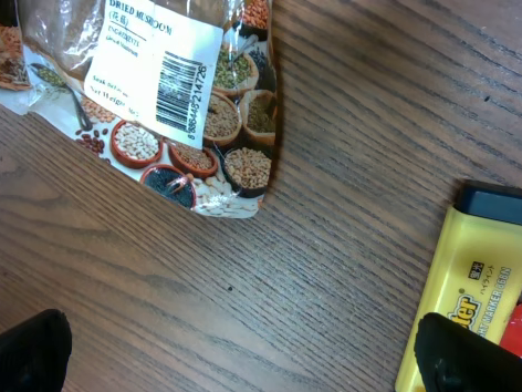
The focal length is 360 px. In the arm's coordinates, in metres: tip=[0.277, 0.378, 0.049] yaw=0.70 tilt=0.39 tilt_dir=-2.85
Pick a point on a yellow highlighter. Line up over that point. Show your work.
Yellow highlighter: at (493, 233)
Spot straight below the gripper: (294, 248)
Error right in the image ≈ 0.062 m
Error up in the image ≈ 0.021 m
Image right, in the arm's axes = (cos(yaw), sin(yaw)) = (cos(0.70), sin(0.70)) = (0.765, 0.644)
Image up, in the arm's axes = (-sin(yaw), cos(yaw)) = (-0.644, 0.765)
Move = error right × image right + error up × image up = 0.062 × (0.765, 0.644) + 0.021 × (-0.644, 0.765) = (0.034, 0.056) m
Target = tip + move = (0.277, 0.378) + (0.034, 0.056) = (0.311, 0.434) m
Length of the move = √(0.034² + 0.056²) = 0.066 m
Already lined up (within 0.02 m)? 0.066 ≥ 0.02, so no
